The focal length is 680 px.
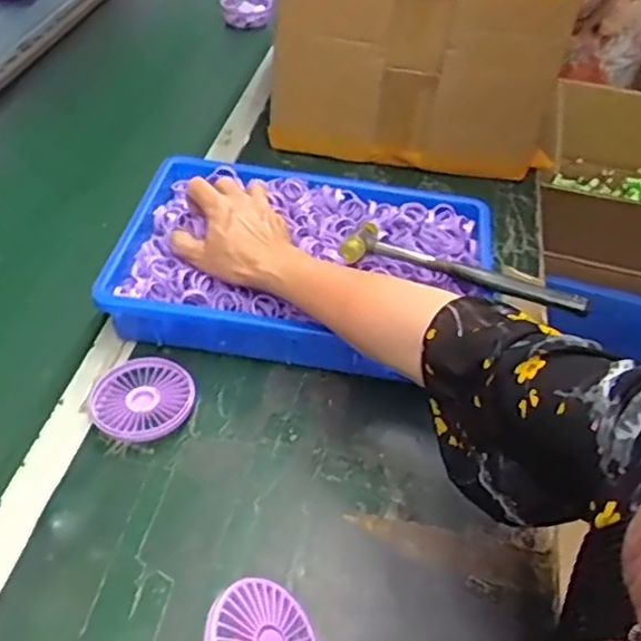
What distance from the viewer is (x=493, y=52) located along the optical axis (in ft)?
2.671

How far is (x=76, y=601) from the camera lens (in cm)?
47.4

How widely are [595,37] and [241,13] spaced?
2.226 ft

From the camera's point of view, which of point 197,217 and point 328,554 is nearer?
point 328,554

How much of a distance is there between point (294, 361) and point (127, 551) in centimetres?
22.0

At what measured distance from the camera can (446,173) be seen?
2.946 feet

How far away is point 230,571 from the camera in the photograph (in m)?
0.500

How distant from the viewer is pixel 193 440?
0.579 meters

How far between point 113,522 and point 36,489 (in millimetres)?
70

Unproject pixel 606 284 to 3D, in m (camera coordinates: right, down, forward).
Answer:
(0.438, -0.055, 1.036)

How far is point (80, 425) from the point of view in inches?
22.72

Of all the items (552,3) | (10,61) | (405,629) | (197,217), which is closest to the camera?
(405,629)

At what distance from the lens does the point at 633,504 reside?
0.971 ft

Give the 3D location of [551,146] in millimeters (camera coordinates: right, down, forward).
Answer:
(390, -294, 1145)

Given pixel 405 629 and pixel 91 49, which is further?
pixel 91 49

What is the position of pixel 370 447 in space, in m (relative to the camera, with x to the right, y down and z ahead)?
(0.044, 0.111, 0.594)

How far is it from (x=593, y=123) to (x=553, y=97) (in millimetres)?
144

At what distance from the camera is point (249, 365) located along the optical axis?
636 millimetres

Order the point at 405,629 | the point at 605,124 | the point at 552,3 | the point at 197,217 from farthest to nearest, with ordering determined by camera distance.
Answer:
1. the point at 605,124
2. the point at 552,3
3. the point at 197,217
4. the point at 405,629

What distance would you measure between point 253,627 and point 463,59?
2.197ft

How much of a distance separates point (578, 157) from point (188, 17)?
0.710m

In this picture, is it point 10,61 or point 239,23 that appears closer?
point 10,61

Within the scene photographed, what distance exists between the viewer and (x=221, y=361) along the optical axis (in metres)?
0.640
